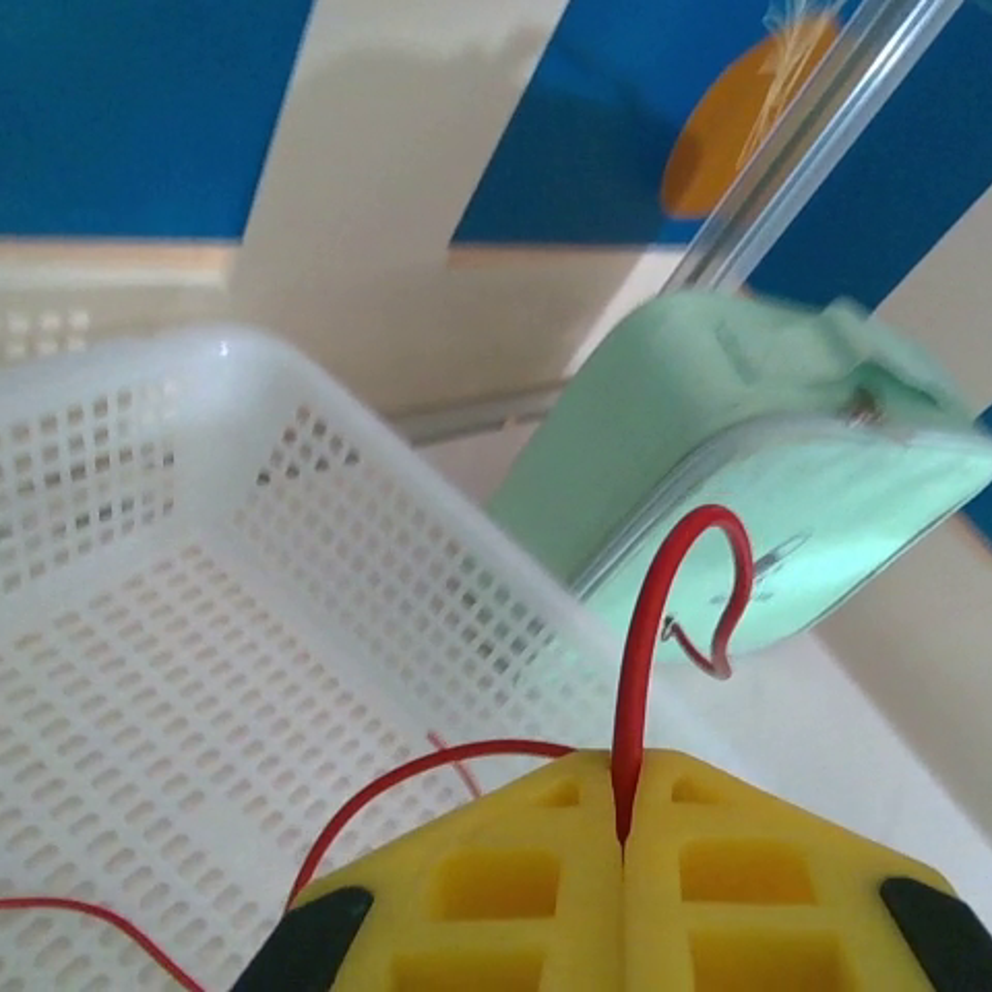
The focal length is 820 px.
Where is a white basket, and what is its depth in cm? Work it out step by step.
Pixel: (224, 598)
Edges: (283, 346), (283, 897)
Size in pixels = 897 - 346 = 551 px
Actual size ≈ 23.4 cm
Depth = focal length · actual size / size in pixels = 820 · 23.4 / 551 = 34.8 cm
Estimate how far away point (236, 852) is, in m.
0.320
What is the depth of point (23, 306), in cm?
32.5
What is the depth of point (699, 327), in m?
0.347
